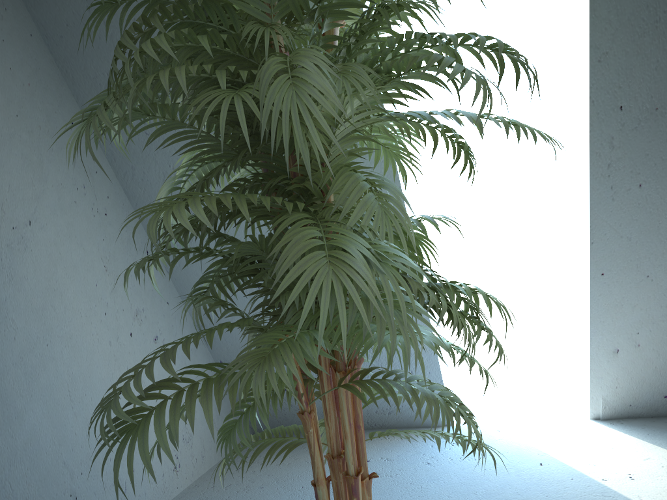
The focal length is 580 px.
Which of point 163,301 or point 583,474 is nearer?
point 583,474

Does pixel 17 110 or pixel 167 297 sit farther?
pixel 167 297

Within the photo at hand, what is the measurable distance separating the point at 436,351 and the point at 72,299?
1.53 metres

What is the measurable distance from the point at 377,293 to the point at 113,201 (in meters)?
1.81

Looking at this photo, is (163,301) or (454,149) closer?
(454,149)

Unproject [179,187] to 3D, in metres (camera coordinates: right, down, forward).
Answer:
(-0.37, -0.15, 1.39)

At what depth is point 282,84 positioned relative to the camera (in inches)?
29.9

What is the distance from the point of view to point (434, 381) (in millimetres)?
2807

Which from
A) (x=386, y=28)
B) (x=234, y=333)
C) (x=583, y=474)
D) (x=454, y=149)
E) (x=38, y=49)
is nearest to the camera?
(x=386, y=28)

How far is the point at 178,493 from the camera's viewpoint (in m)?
2.48

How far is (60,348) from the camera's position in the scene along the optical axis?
1.92 metres

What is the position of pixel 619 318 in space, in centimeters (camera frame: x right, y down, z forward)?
(120, 28, 242)

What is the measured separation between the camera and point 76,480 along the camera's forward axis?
1920 millimetres

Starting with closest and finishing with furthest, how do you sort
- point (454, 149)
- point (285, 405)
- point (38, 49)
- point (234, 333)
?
point (454, 149) < point (38, 49) < point (234, 333) < point (285, 405)

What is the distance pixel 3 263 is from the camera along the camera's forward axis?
5.71ft

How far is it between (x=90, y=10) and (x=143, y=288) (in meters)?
1.08

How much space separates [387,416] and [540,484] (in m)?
1.00

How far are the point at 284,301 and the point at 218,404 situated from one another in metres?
0.20

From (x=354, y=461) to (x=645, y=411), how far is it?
2141 mm

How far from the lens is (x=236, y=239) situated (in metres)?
1.25

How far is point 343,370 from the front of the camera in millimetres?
1160

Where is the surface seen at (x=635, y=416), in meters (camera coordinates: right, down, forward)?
(1.45, 0.80, 2.77)

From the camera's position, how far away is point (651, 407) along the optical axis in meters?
2.71
